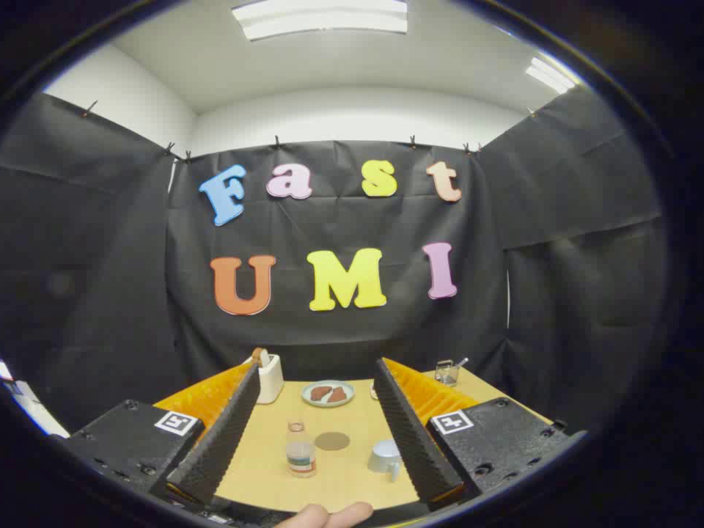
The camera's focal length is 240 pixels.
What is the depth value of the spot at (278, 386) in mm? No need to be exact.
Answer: ~766mm.
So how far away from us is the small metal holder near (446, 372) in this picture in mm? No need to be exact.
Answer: ~822mm.
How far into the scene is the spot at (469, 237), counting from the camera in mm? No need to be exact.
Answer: ~1229mm.
